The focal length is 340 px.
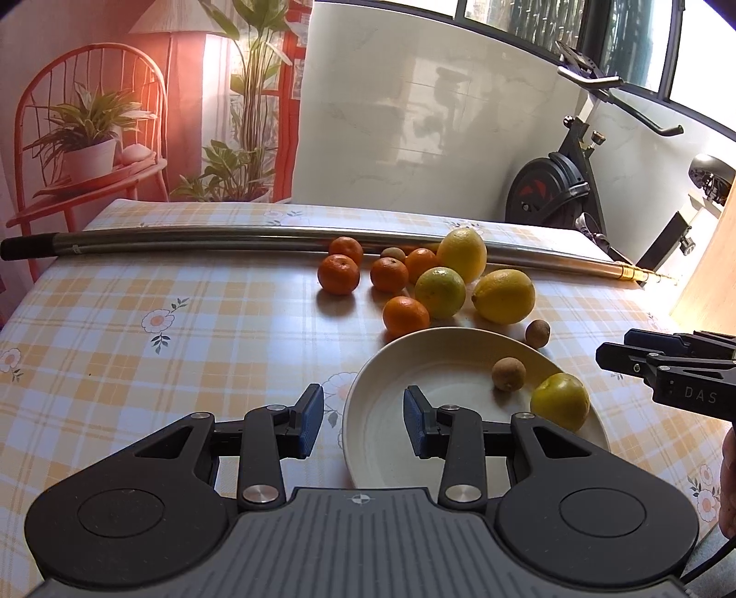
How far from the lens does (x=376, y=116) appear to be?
123.6cm

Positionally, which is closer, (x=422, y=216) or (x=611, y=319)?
(x=611, y=319)

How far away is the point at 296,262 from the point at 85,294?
0.234 meters

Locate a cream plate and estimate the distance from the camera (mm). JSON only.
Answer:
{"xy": [414, 354], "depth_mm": 254}

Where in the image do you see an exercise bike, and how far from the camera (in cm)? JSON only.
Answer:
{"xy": [566, 184], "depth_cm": 105.1}

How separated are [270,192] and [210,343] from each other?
0.976 m

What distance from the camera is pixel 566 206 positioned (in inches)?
41.78

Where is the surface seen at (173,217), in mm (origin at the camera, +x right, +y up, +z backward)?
(-260, 128, -411)

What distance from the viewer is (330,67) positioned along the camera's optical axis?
107.3cm

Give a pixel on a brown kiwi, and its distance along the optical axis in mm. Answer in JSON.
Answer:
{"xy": [508, 374], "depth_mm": 242}

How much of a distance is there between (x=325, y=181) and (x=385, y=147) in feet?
0.961

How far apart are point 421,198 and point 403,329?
1361mm

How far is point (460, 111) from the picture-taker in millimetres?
1253

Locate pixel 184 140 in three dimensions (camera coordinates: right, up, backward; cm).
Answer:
(-47.7, 45.7, -75.4)

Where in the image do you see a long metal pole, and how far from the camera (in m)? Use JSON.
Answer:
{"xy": [230, 237], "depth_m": 0.346}

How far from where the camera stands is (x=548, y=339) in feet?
0.978

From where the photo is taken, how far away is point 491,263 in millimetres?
416

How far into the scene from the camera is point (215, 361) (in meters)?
0.241

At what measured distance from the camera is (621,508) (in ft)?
0.145

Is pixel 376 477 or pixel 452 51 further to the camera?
pixel 452 51

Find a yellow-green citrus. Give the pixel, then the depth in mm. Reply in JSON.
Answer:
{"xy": [559, 401], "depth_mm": 203}

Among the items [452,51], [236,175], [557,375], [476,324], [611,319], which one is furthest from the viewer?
[452,51]
